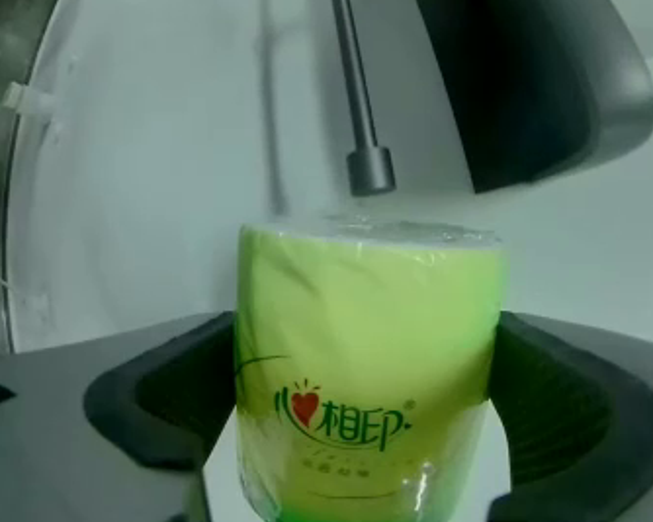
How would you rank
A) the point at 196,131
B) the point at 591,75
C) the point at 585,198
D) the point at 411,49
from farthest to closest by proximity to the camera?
1. the point at 196,131
2. the point at 411,49
3. the point at 585,198
4. the point at 591,75

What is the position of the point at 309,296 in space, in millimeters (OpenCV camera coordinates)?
(-4, 8, 70)

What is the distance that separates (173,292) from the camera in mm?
262

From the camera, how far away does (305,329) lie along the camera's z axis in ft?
0.233

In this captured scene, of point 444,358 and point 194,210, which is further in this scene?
point 194,210

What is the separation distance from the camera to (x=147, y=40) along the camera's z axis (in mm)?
274

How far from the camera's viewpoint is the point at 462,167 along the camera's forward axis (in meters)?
0.151

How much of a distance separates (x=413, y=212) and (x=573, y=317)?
0.365 ft

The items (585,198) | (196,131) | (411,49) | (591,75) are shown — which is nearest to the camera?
(591,75)

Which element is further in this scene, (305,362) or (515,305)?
(515,305)

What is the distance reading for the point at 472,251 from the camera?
67mm

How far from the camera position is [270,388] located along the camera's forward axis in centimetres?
7.7

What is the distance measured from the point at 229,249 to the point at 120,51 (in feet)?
1.152

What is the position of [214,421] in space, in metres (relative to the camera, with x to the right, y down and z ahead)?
(-0.030, 0.044, 0.079)

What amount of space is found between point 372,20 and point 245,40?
4.69 inches

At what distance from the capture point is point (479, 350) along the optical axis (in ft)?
0.246

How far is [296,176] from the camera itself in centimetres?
19.8

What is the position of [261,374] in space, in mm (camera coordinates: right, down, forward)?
(-17, 29, 78)

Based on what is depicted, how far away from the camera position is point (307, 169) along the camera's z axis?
0.193 metres

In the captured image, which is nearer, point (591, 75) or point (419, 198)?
point (591, 75)

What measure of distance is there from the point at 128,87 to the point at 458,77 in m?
0.372

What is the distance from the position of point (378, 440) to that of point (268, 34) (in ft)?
0.881

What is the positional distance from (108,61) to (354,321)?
50.2 centimetres
